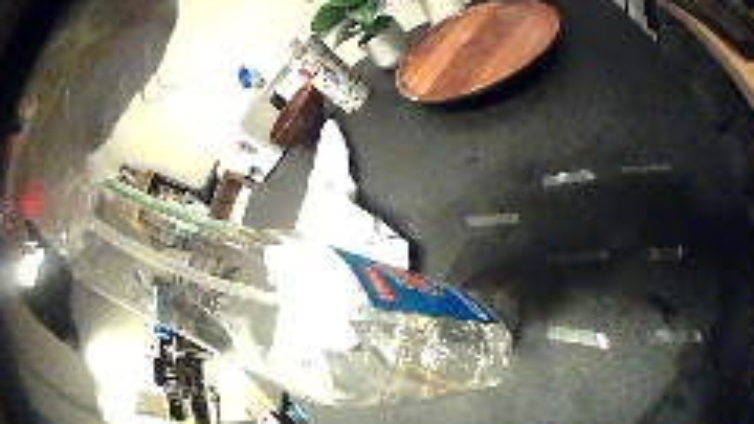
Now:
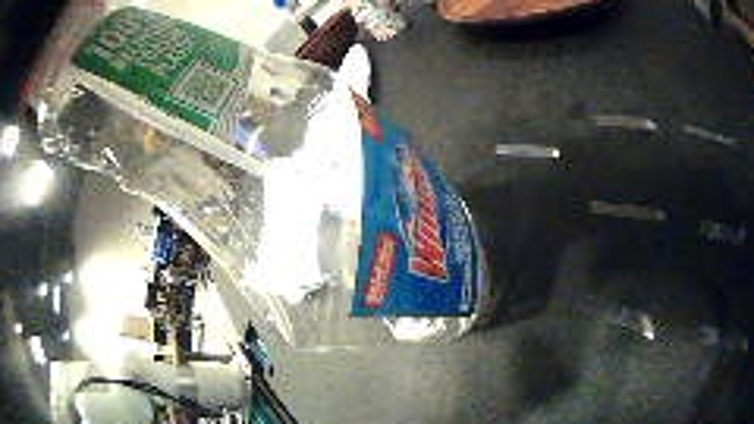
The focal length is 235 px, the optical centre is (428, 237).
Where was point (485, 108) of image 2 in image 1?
[454, 183]
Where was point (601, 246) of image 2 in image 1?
[563, 292]
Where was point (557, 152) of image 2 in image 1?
[518, 218]
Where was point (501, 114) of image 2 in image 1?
[466, 187]
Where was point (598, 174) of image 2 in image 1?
[553, 232]
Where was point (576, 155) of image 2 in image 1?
[534, 218]
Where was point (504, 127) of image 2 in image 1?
[472, 200]
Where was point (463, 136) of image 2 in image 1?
[440, 212]
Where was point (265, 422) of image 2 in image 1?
out of view
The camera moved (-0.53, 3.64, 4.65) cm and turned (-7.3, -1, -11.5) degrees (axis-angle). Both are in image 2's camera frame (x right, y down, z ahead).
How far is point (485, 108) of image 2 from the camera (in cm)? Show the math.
In image 1: (454, 183)
Lens distortion: too large to triangulate
Depth by eye ≈ 20.0 cm
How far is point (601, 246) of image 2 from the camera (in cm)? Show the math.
In image 1: (563, 292)
Lens distortion: too large to triangulate
Depth by eye ≈ 12.3 cm
